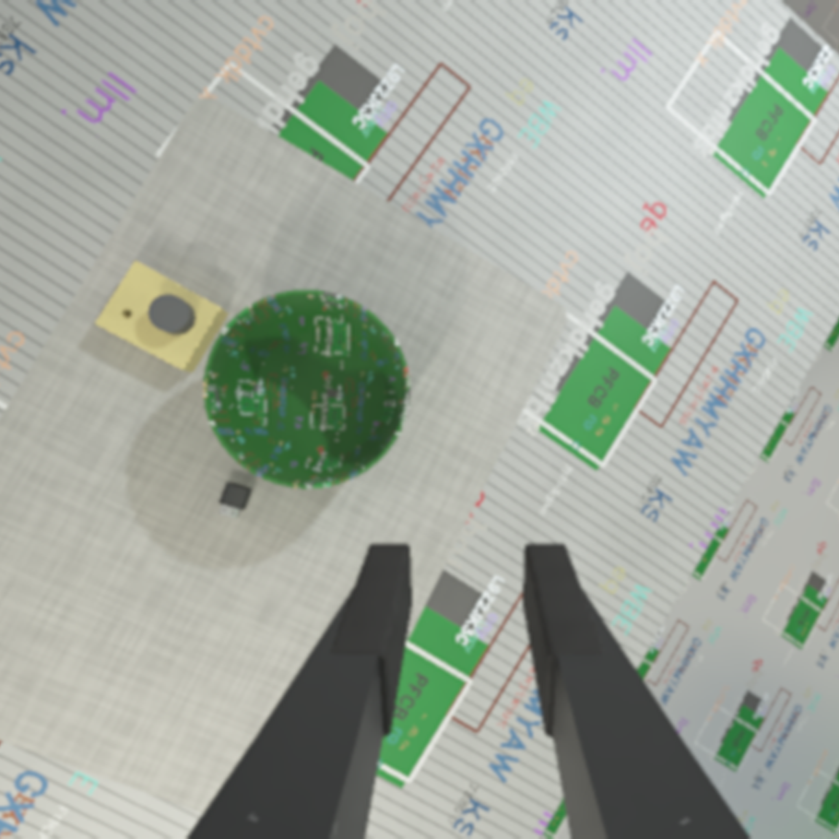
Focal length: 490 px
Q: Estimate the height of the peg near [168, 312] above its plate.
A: Around 1.5 centimetres.
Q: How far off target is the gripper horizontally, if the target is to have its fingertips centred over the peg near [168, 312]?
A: Around 20.9 centimetres.
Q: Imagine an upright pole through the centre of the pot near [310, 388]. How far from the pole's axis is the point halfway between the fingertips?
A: Around 8.8 centimetres.
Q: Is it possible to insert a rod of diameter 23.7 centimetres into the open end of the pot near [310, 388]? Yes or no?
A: No.
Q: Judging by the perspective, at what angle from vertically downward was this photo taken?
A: Around 5 deg.
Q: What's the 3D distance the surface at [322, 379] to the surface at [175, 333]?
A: Around 11.2 centimetres.
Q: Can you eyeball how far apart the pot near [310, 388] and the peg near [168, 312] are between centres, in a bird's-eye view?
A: Around 12.3 centimetres.
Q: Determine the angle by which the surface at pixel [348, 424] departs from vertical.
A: Around 90 deg.
